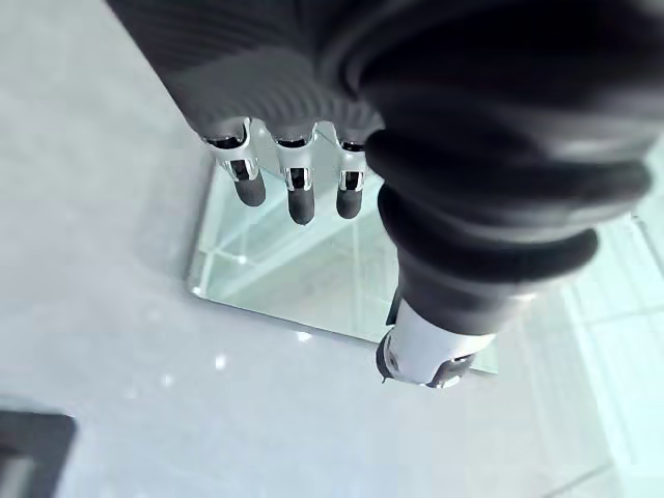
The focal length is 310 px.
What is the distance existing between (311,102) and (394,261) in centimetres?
37.9

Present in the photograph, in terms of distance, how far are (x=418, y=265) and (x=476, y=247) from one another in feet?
0.06

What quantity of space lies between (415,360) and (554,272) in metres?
0.08

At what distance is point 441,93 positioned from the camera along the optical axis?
53mm

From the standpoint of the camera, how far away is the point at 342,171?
0.516ft

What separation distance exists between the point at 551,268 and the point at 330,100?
0.217 ft

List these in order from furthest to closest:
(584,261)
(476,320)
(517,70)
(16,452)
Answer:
(16,452) > (476,320) > (584,261) > (517,70)

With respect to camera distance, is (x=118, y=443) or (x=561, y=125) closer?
(x=561, y=125)

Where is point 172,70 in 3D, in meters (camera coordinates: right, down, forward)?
(-0.039, -0.045, 0.075)

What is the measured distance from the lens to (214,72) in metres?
0.08

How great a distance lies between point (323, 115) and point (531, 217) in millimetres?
59

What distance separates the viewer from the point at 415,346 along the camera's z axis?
130mm

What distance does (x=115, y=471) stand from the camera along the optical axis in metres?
0.16

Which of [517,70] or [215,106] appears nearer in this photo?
[517,70]

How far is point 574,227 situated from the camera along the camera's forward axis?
0.06m

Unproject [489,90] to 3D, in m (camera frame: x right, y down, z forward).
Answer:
(0.023, -0.026, 0.048)

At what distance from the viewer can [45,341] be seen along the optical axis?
152mm

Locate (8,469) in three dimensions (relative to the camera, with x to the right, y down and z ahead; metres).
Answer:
(-0.138, 0.087, 0.129)

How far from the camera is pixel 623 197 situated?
2.16 inches

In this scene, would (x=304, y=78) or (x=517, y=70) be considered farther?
(x=304, y=78)

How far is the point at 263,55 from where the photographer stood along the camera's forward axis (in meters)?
0.07

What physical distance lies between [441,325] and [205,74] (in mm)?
102

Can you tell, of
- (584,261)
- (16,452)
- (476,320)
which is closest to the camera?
(584,261)
